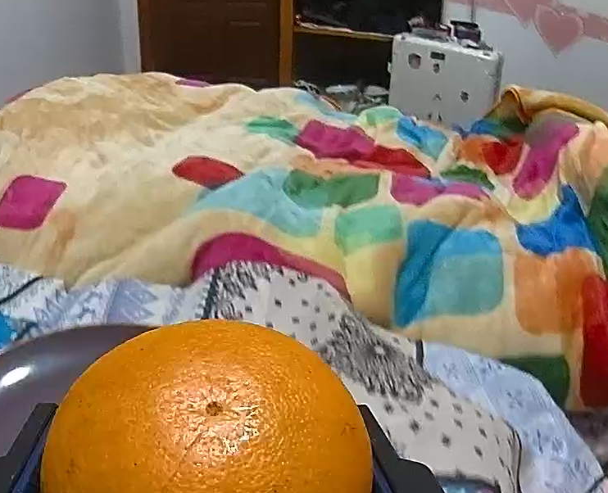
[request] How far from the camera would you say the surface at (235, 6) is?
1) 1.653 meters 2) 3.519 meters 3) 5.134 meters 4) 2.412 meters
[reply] 4)
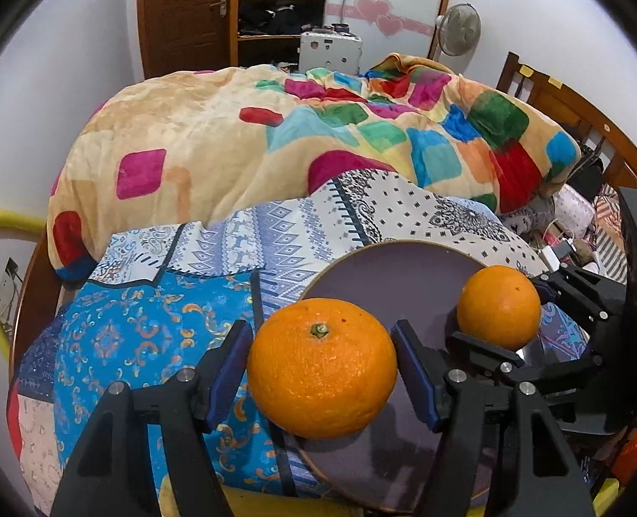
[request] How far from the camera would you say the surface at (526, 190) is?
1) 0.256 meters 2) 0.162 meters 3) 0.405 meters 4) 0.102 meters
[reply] 3)
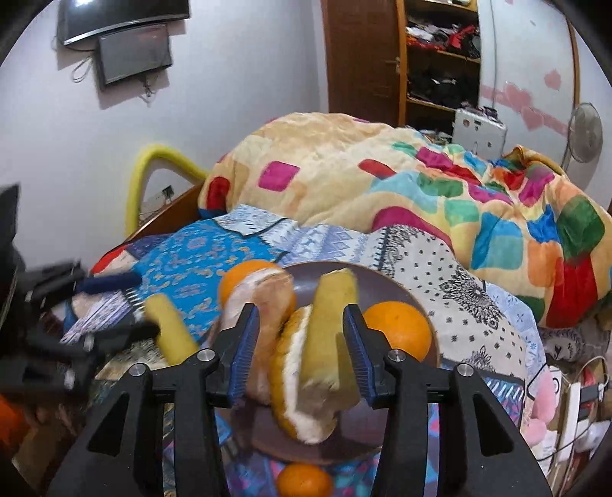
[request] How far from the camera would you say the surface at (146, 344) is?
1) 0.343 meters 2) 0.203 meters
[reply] 2)
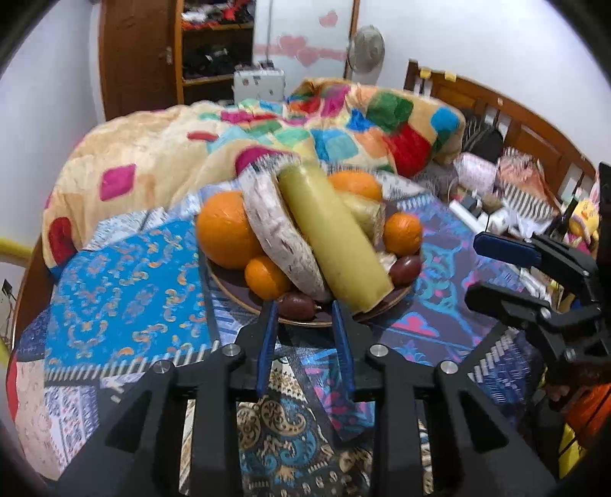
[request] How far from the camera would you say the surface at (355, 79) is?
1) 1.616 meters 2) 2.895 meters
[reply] 1)
